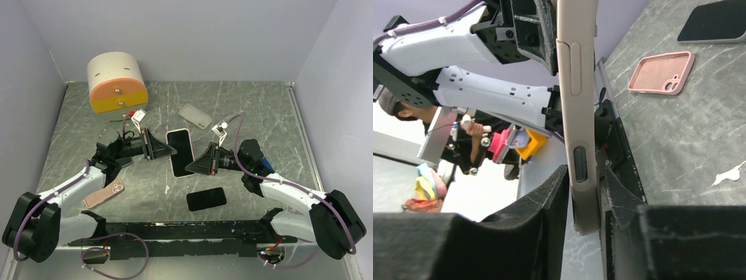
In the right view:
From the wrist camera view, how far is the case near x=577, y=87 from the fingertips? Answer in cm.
7.3

